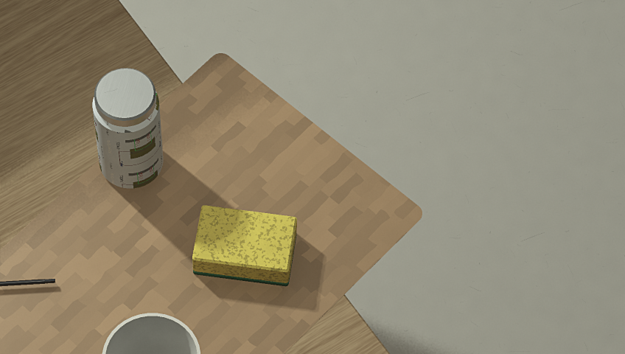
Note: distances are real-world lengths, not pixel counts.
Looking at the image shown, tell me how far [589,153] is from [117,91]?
1172 millimetres

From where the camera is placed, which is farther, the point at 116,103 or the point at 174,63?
the point at 174,63

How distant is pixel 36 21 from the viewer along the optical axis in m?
2.625

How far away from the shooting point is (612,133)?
3.476m

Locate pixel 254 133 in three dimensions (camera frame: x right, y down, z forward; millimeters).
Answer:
(-57, -43, 2564)

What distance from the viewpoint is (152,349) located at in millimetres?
2403

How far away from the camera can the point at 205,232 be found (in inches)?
97.31

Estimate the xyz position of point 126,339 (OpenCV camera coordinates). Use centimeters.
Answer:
(-17.1, 14.9, 237.4)

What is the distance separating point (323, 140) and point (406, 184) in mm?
880

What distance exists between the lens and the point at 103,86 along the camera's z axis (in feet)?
7.977

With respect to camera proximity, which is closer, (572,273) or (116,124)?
(116,124)

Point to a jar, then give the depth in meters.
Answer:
(127,128), 2.429 meters

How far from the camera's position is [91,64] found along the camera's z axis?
2.601m

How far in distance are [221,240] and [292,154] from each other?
0.136 meters

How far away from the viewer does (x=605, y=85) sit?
351.3 cm

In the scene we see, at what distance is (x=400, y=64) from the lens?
3524 millimetres

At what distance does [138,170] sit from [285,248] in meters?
0.163
